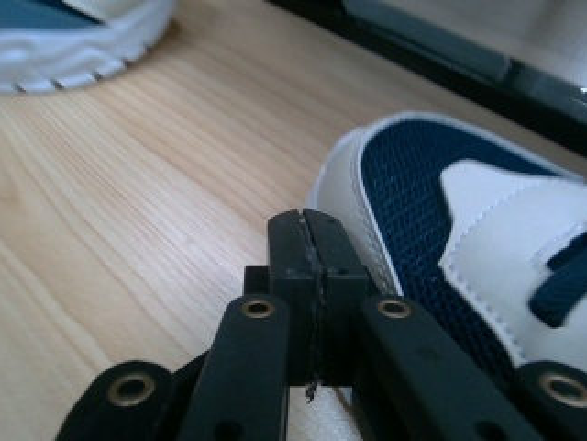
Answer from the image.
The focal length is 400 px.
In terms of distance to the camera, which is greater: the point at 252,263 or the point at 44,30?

point at 44,30

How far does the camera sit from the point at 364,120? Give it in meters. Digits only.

0.189

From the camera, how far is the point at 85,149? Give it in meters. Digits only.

0.167

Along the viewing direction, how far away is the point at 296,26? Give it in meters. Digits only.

0.230

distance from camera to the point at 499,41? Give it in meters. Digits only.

0.235

